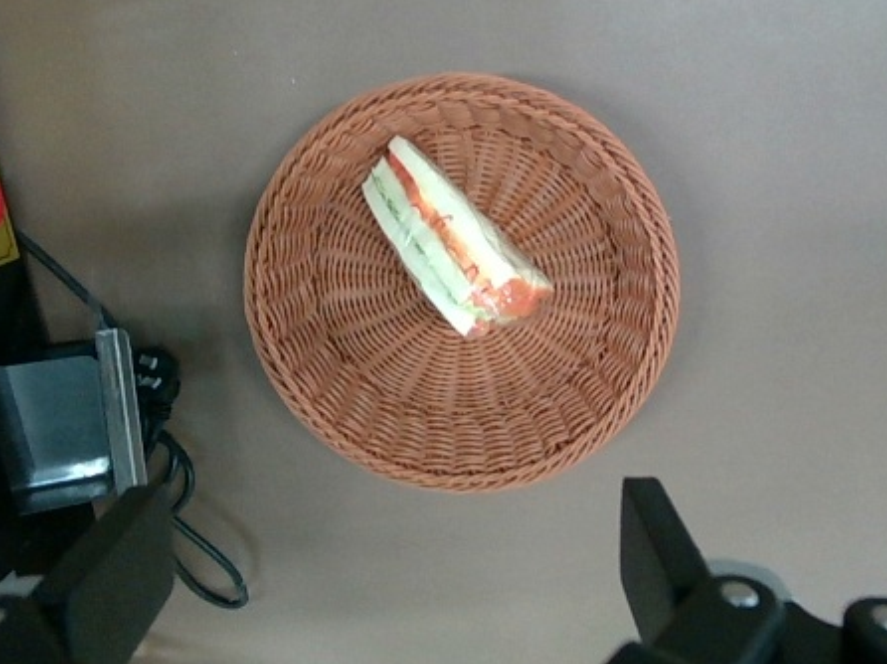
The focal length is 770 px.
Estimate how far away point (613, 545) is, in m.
0.62
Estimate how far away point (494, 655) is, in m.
0.65
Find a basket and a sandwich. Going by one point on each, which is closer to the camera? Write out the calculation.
Basket: pixel (341, 378), depth ≈ 56.7 cm
Sandwich: pixel (452, 239), depth ≈ 46.2 cm
Comparison: 46.2 < 56.7
Answer: sandwich
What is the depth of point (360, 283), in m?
0.56
